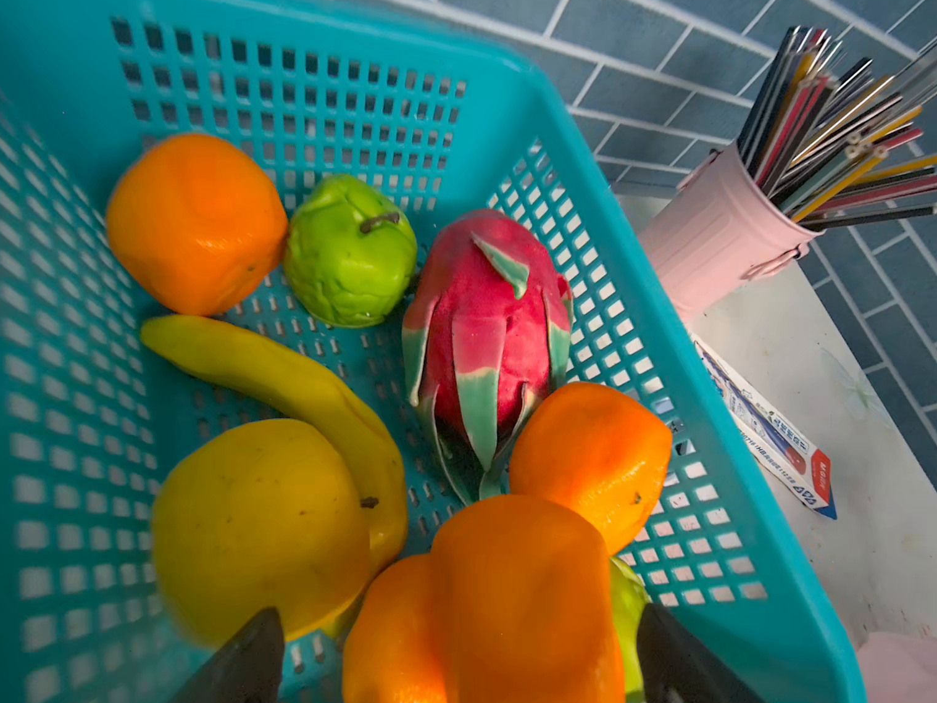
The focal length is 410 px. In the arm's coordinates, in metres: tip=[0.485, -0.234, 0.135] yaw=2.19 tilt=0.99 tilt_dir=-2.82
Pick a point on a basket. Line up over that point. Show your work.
Basket: at (42, 421)
Going straight down, the gripper lands at: (368, 620)
Offset right in the image ≈ -0.103 m
Offset up in the image ≈ 0.048 m
Image right, in the arm's axes = (cos(yaw), sin(yaw)) = (cos(2.19), sin(2.19)) = (-0.580, 0.814)
Image up, in the arm's axes = (-sin(yaw), cos(yaw)) = (-0.814, -0.580)
Move = offset right × image right + offset up × image up = -0.103 × (-0.580, 0.814) + 0.048 × (-0.814, -0.580) = (0.021, -0.112) m
Goal = tip + move = (0.485, -0.234) + (0.021, -0.112) = (0.506, -0.346) m
Length of the move = √(0.021² + (-0.112)²) = 0.114 m
Lined up to begin with (within 0.02 m)? 0.114 ≥ 0.02, so no
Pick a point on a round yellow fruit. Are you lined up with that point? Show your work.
Round yellow fruit: at (260, 534)
Going straight down, the gripper lands at: (368, 620)
Offset right in the image ≈ -0.043 m
Offset up in the image ≈ 0.023 m
Image right, in the arm's axes = (cos(yaw), sin(yaw)) = (cos(2.19), sin(2.19)) = (-0.580, 0.814)
Image up, in the arm's axes = (-sin(yaw), cos(yaw)) = (-0.814, -0.580)
Move = offset right × image right + offset up × image up = -0.043 × (-0.580, 0.814) + 0.023 × (-0.814, -0.580) = (0.006, -0.048) m
Goal = tip + move = (0.485, -0.234) + (0.006, -0.048) = (0.491, -0.282) m
Length of the move = √(0.006² + (-0.048)²) = 0.048 m
Lined up (within 0.02 m)? 0.048 ≥ 0.02, so no
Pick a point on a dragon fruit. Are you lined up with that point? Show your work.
Dragon fruit: at (487, 321)
Going straight down, the gripper lands at: (368, 620)
Offset right in the image ≈ 0.035 m
Offset up in the image ≈ 0.110 m
Image right, in the arm's axes = (cos(yaw), sin(yaw)) = (cos(2.19), sin(2.19)) = (-0.580, 0.814)
Image up, in the arm's axes = (-sin(yaw), cos(yaw)) = (-0.814, -0.580)
Move = offset right × image right + offset up × image up = 0.035 × (-0.580, 0.814) + 0.110 × (-0.814, -0.580) = (-0.110, -0.035) m
Goal = tip + move = (0.485, -0.234) + (-0.110, -0.035) = (0.375, -0.269) m
Length of the move = √((-0.110)² + (-0.035)²) = 0.115 m
Lined up (within 0.02 m)? 0.115 ≥ 0.02, so no
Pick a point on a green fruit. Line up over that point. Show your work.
Green fruit: at (351, 241)
Going straight down, the gripper lands at: (368, 620)
Offset right in the image ≈ -0.027 m
Offset up in the image ≈ 0.150 m
Image right, in the arm's axes = (cos(yaw), sin(yaw)) = (cos(2.19), sin(2.19)) = (-0.580, 0.814)
Image up, in the arm's axes = (-sin(yaw), cos(yaw)) = (-0.814, -0.580)
Move = offset right × image right + offset up × image up = -0.027 × (-0.580, 0.814) + 0.150 × (-0.814, -0.580) = (-0.106, -0.109) m
Goal = tip + move = (0.485, -0.234) + (-0.106, -0.109) = (0.379, -0.343) m
Length of the move = √((-0.106)² + (-0.109)²) = 0.152 m
Lined up to begin with (within 0.02 m)? 0.152 ≥ 0.02, so no
